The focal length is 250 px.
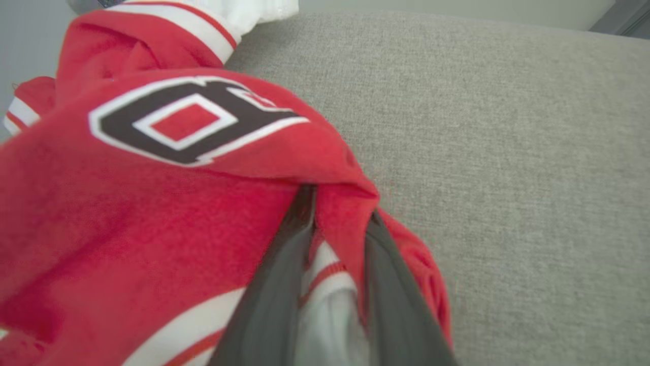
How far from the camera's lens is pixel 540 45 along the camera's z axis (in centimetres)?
14.2

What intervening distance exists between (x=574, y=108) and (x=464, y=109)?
2.26 inches

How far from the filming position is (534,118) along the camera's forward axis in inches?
4.66

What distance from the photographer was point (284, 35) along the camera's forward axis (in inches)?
6.18

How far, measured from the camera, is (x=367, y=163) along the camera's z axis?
0.115m

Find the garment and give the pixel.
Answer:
(153,203)

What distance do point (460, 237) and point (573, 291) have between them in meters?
0.046

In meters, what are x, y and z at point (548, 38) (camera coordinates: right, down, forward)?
(0.137, -0.084, 0.145)

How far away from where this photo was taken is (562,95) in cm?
12.4

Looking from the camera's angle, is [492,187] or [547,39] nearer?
[492,187]

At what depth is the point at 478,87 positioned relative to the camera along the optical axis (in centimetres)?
12.8

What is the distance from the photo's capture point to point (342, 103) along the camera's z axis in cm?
12.9

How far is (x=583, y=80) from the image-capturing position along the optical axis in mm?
128

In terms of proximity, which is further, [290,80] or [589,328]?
[290,80]

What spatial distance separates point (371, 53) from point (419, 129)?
0.058 metres

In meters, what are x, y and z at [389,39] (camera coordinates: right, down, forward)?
(0.039, -0.082, 0.148)
